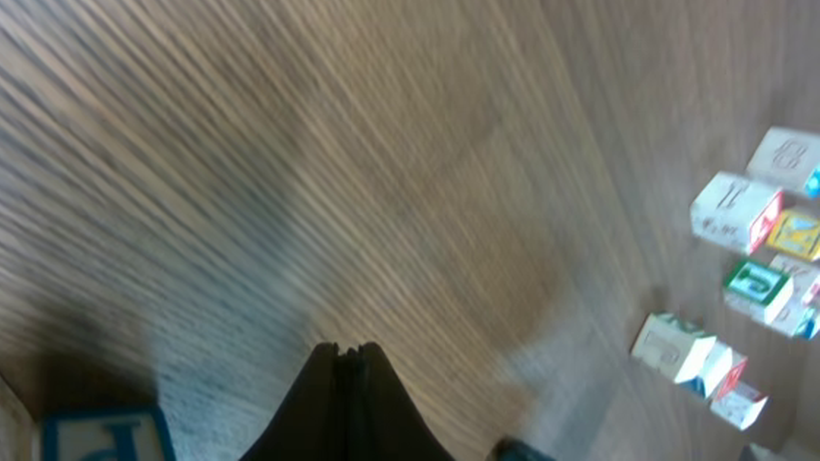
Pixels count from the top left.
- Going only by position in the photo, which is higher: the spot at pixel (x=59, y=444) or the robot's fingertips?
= the robot's fingertips
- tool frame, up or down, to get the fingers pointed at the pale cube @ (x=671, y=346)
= down
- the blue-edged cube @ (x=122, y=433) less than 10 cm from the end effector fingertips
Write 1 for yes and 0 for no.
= 1
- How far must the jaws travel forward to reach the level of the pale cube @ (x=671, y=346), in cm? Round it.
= 15
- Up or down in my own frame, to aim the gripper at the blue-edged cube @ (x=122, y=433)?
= down
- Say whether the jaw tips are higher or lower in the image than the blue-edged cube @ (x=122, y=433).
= higher
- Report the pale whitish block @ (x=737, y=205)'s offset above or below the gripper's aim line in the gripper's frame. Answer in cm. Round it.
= 4 down
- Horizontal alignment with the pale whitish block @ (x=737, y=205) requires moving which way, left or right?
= right
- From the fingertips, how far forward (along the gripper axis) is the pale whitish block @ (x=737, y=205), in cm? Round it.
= 16
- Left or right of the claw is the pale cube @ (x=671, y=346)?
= right
